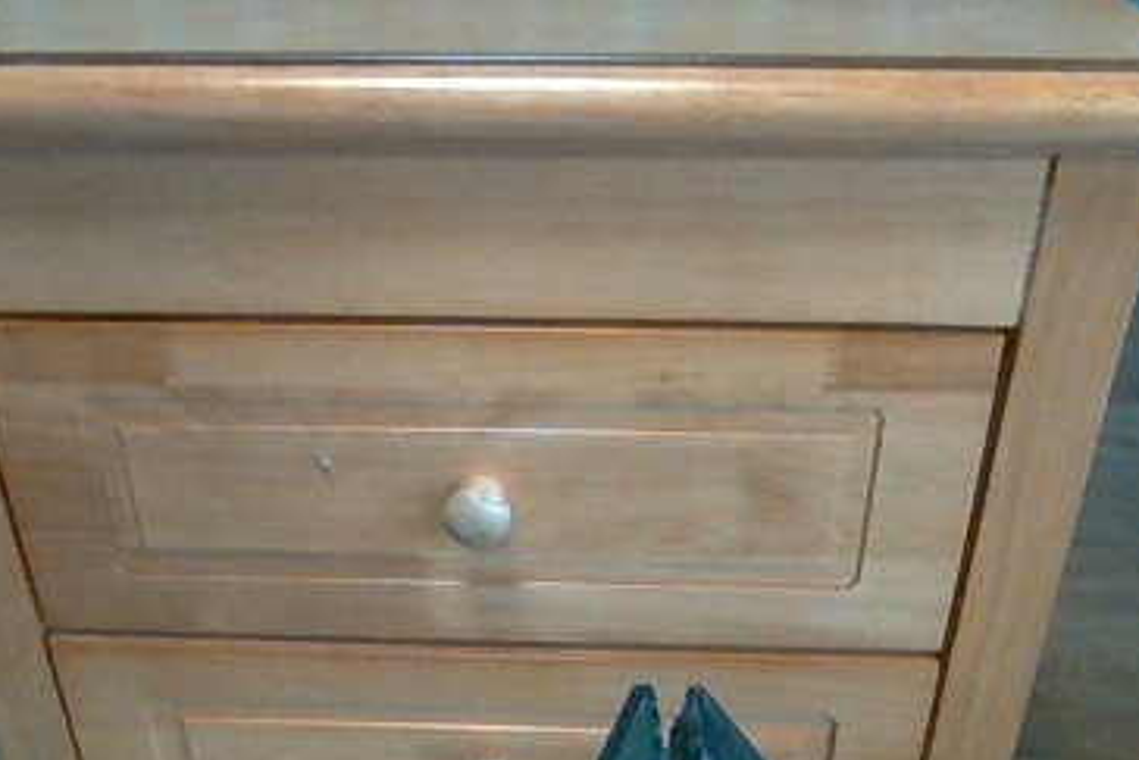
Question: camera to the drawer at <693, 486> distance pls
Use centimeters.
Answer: 46.4 cm.

